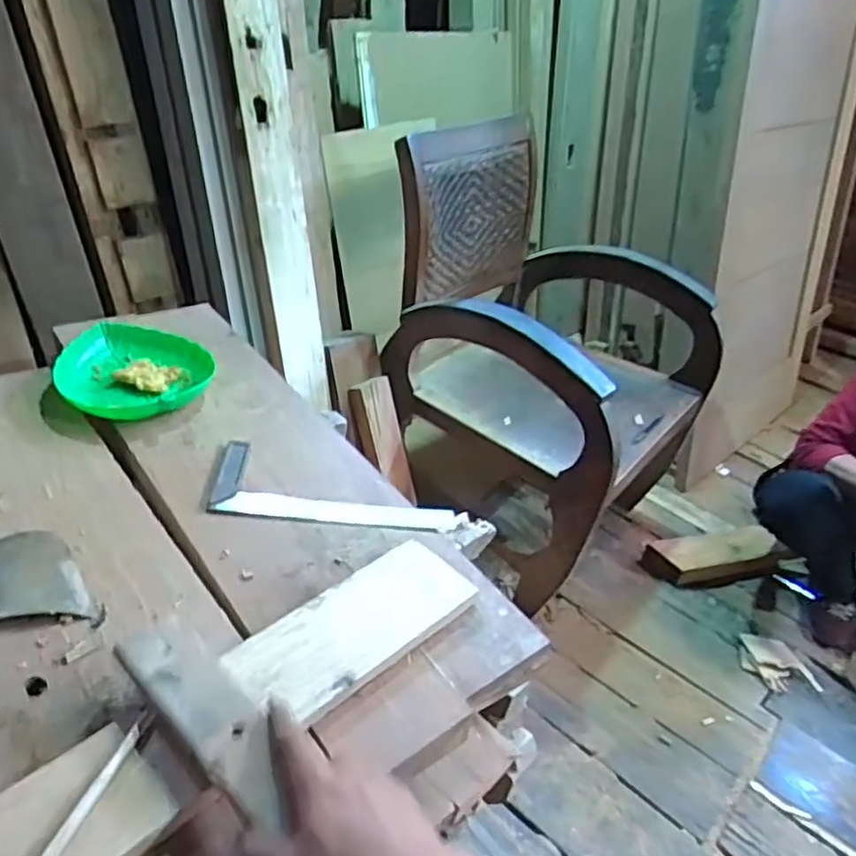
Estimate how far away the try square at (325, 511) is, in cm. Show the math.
Edges: (207, 492), (464, 519)
Physical size ≈ 28.0 cm
Size in the image = √((464 − 207)² + (519 − 492)²) = 258 px
Focal length ≈ 700 px
Depth = focal length × physical size ÷ size in the image = 700 × 28.0 ÷ 258 = 76.0 cm
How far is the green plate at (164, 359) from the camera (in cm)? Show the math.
Edges: (57, 356), (208, 388)
Physical size ≈ 19.0 cm
Size in the image = √((208 − 57)² + (388 − 356)²) = 154 px
Depth = focal length × physical size ÷ size in the image = 700 × 19.0 ÷ 154 = 86.4 cm
